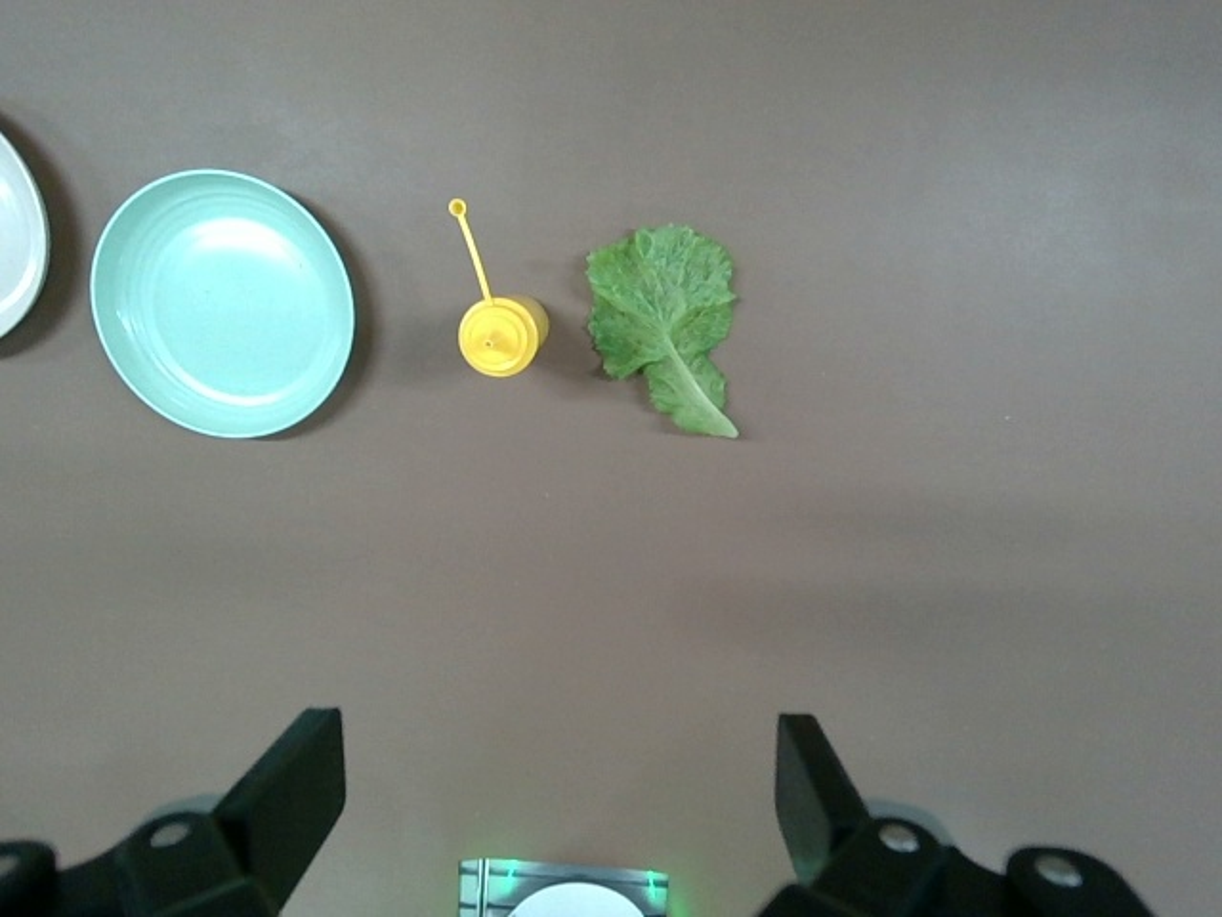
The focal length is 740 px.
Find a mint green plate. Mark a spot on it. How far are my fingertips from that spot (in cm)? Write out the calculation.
Where the fingertips would meet: at (567, 731), depth ≈ 16.4 cm
Mint green plate: at (218, 285), depth ≈ 57.1 cm
Ahead = object depth - fingertip depth = 57.1 - 16.4 = 40.7 cm
Right of the fingertips ≈ -29.8 cm
Down from the fingertips ≈ -19.7 cm
Total distance = sqrt(ahead^2 + right^2 + down^2) = sqrt(40.7^2 + (-29.8)^2 + (-19.7)^2) = 54.2 cm
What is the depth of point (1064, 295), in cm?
57.2
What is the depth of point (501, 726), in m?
0.658
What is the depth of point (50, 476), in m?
0.610
